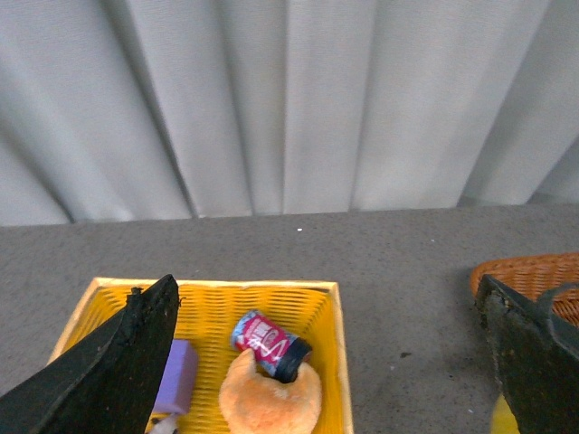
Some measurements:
<question>How far is the basket at <306, 307> from my fingertips?</question>
<answer>approx. 0.313m</answer>
